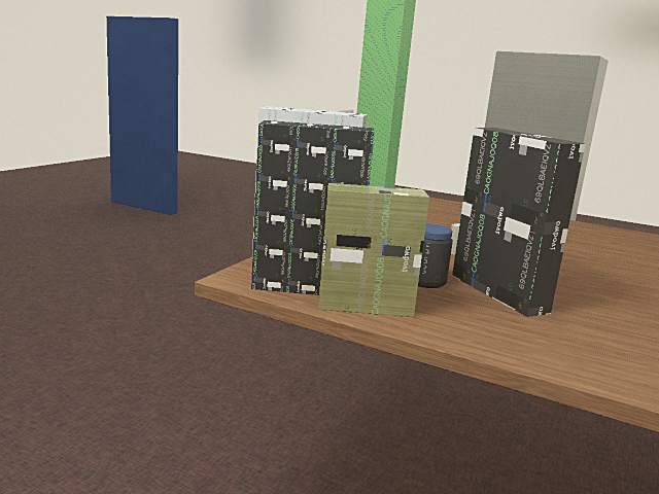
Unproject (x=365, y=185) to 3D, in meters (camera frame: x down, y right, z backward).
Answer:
(-0.104, 0.060, -1.031)

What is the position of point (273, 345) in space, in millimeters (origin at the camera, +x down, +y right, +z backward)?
(396, -226, -2424)

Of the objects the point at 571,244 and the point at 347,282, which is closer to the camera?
the point at 347,282

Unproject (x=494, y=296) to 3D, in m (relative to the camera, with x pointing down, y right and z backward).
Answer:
(0.094, 0.308, -1.157)

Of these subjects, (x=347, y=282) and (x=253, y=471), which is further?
(x=253, y=471)

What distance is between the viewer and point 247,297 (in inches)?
42.07

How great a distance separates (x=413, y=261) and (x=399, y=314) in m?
0.096

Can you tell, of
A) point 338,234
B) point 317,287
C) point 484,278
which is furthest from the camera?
point 484,278

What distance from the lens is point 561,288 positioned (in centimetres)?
125.0

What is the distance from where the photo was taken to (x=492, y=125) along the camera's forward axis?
271.8 cm

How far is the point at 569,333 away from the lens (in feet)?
3.386

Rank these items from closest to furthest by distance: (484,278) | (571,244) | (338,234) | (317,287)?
(338,234) < (317,287) < (484,278) < (571,244)

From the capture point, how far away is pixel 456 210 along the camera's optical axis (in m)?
1.869

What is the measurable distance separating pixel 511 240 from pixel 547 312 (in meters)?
0.142

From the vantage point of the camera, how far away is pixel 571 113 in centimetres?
257.2

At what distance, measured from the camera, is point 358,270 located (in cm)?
101.6

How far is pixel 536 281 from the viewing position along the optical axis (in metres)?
1.070

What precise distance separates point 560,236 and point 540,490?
3.207ft

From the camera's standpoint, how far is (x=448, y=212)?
1.834m

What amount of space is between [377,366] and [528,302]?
1311 millimetres

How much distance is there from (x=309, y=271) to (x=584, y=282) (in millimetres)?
604

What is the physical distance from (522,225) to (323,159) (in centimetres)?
36.8

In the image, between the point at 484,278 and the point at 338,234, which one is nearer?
the point at 338,234
